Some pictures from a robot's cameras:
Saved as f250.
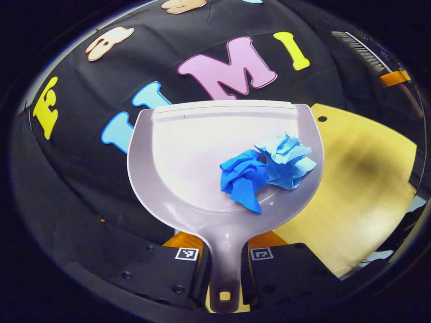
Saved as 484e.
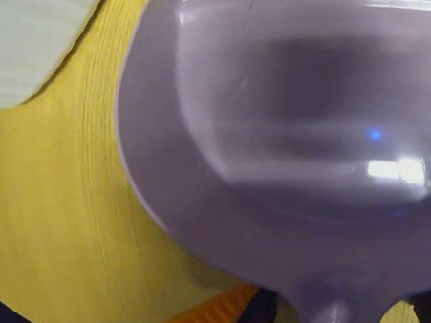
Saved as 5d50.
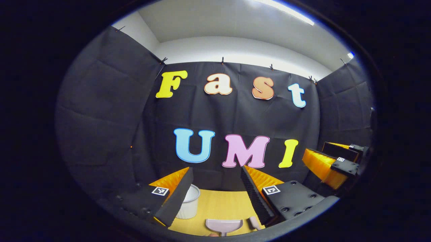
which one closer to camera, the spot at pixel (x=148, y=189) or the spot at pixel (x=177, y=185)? Pretty sure it's the spot at pixel (x=148, y=189).
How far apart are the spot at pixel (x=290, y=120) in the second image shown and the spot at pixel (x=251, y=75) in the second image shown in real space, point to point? That's roughly 2.8 cm.
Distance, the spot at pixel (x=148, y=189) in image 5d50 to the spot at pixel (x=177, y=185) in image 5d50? Best guess: 3.2 cm.
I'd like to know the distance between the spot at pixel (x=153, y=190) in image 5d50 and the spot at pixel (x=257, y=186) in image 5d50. It comes to 9.4 cm.
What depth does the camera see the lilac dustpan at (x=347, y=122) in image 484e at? The lilac dustpan at (x=347, y=122) in image 484e sits about 11.3 cm away.
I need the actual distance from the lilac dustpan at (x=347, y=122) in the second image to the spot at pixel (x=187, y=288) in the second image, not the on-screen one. Somewhere around 13.1 cm.
